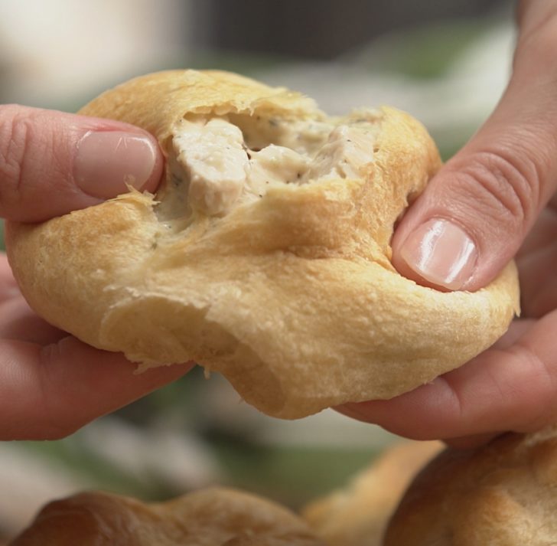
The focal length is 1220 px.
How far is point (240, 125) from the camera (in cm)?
24.0
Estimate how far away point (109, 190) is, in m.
0.232
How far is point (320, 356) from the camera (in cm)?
21.2
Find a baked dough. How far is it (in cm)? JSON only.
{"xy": [258, 250], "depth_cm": 21.6}
